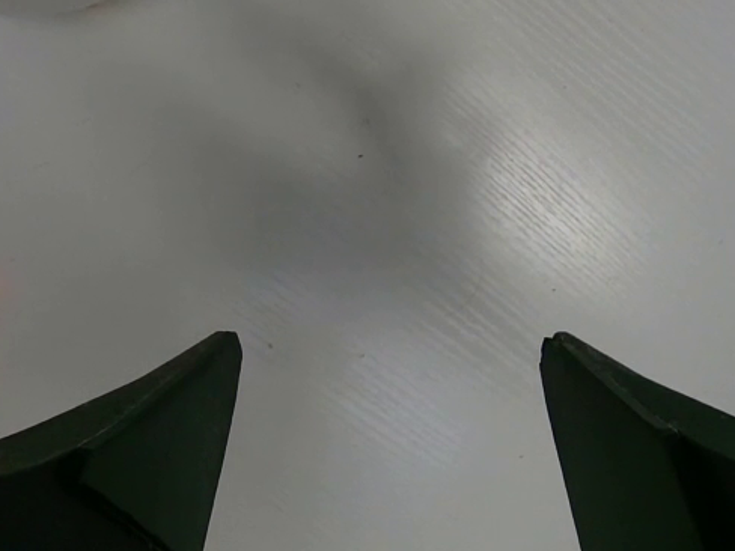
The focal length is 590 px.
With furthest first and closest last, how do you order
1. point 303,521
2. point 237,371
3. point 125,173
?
point 303,521, point 125,173, point 237,371

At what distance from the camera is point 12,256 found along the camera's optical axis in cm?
26.5

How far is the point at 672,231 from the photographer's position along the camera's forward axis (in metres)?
0.243

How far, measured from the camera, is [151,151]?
0.248 m

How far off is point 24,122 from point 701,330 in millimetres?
302

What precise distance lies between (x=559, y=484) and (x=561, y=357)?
6.84 inches

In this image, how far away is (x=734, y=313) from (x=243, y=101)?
229 millimetres

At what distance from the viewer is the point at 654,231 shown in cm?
24.4

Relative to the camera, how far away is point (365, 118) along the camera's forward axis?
0.783 ft

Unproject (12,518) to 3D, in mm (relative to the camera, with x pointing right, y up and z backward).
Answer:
(-38, -26, -65)

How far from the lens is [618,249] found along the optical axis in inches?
9.71

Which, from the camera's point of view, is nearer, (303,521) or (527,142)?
(527,142)

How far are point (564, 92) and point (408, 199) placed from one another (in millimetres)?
75

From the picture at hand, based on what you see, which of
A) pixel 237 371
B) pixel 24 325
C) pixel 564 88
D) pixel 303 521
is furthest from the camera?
pixel 303 521

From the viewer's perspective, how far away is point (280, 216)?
25.2 cm

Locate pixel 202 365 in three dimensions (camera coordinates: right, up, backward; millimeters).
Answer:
(-34, -19, -126)

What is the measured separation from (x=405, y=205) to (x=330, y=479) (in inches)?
5.39

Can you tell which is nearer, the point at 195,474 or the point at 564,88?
the point at 195,474

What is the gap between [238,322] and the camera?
0.876ft

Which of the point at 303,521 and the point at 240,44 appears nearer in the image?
the point at 240,44

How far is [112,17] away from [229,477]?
0.686ft

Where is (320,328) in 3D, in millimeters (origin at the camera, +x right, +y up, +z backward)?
(-21, -24, -265)

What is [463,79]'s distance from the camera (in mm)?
232
